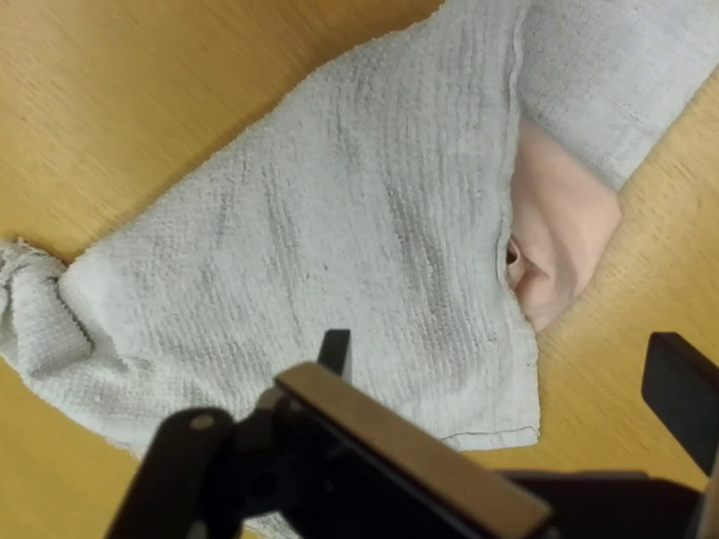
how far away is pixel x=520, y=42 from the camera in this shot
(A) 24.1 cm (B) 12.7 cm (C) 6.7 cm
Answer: A
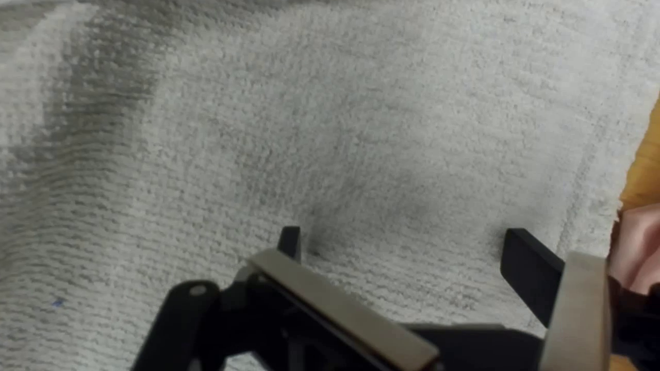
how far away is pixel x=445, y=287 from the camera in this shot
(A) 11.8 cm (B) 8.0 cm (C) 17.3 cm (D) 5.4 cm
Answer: C
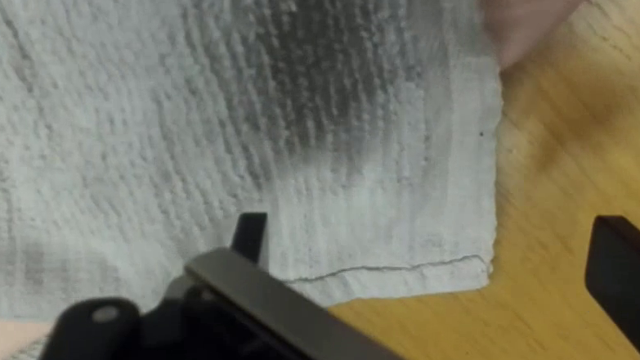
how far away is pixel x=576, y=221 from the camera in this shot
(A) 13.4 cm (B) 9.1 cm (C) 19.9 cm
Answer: C
